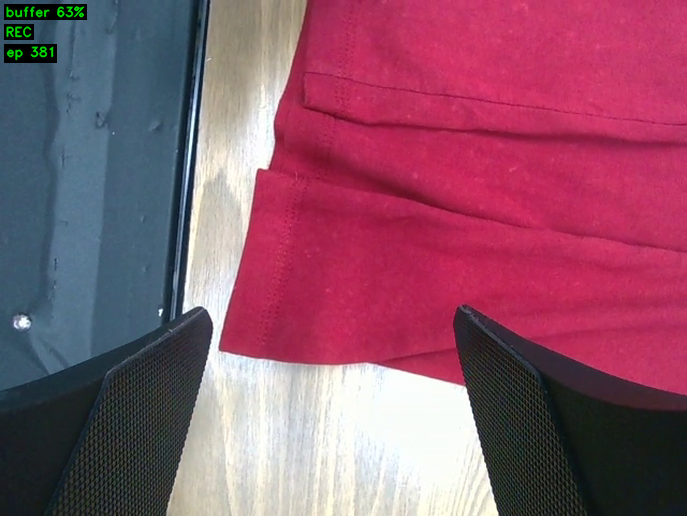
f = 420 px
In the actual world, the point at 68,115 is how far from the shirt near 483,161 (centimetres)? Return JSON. {"result_cm": 23.0}
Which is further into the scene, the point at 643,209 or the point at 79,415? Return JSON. {"result": "point at 643,209"}
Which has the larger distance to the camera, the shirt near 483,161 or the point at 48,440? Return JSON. {"result": "shirt near 483,161"}
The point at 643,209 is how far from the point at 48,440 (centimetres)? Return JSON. {"result_cm": 27.0}
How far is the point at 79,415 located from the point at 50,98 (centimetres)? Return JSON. {"result_cm": 22.3}
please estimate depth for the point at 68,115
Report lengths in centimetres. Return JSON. {"result_cm": 23.0}
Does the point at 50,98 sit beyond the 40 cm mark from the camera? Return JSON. {"result": false}
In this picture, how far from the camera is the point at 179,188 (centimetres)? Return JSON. {"result_cm": 23.3}
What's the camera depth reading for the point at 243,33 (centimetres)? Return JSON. {"result_cm": 22.8}
